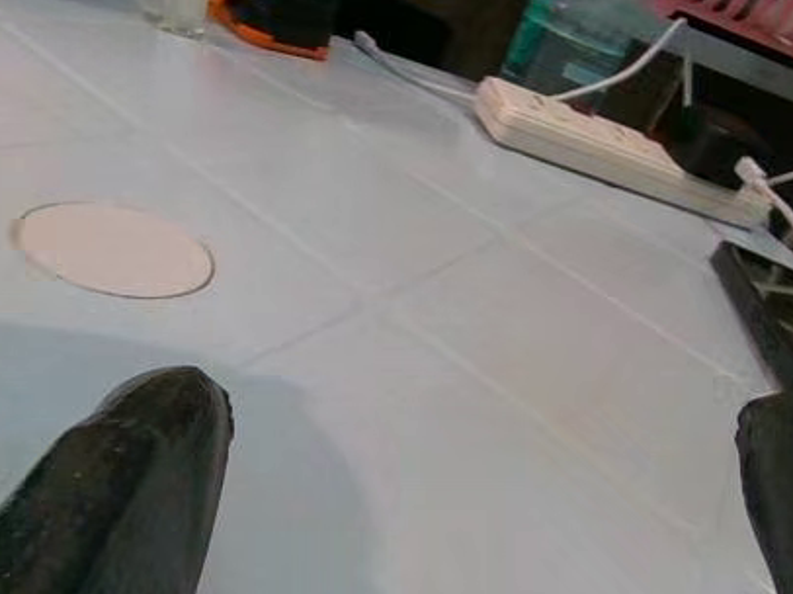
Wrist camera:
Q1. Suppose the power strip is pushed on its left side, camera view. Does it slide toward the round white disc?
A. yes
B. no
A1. B.

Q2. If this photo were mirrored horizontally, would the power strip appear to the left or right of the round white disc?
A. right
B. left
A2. B.

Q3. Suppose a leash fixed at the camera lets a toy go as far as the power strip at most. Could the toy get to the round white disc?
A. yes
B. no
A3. A.

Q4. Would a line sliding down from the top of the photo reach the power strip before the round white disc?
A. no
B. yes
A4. B.

